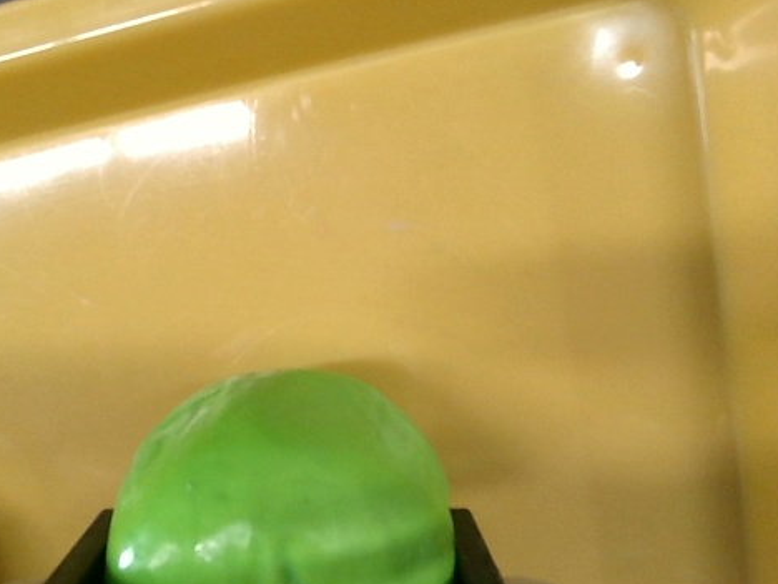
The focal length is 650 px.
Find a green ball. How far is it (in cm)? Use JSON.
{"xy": [283, 538], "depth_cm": 11.5}
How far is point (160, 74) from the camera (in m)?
0.157
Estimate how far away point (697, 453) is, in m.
0.168
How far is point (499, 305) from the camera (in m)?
0.169
